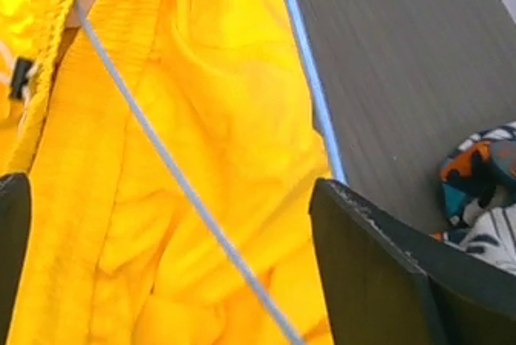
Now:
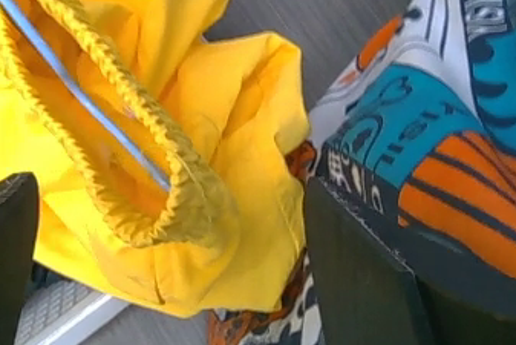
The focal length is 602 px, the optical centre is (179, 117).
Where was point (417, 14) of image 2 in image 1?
[493, 241]
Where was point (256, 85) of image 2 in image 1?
hidden
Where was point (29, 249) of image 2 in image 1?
on the gripper
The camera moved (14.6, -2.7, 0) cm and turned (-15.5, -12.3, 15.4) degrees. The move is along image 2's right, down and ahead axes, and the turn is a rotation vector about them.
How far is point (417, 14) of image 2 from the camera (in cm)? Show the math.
In image 1: (493, 241)
Lens distortion: small
Without the rotation = (493, 241) rotated by (15.5, 12.3, -15.4) degrees = (684, -37)
Disparity in x = 684 - 417 = 267 px
Pixels from centre = 684 - 179 = 505 px
Depth = (focal length * move right - pixels from centre * move ahead) / disparity = (602 * 14.6 - 505 * 0) / 267 = (8789.2 - 0) / 267 = 8789.2 / 267 = 32.9 cm
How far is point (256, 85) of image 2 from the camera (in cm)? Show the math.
In image 1: hidden, so can't triangulate
Depth by eye ≈ 32.1 cm
